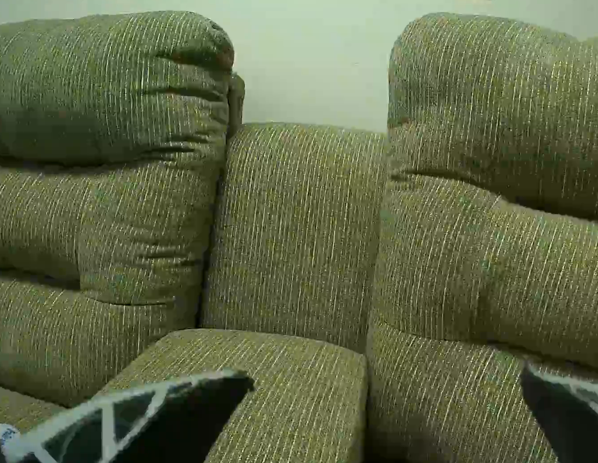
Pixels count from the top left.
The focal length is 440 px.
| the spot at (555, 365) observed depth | 20 in |
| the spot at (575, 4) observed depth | 32 in |
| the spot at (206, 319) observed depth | 30 in |
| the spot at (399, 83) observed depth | 25 in |
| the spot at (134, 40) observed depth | 27 in |
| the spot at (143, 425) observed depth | 3 in |
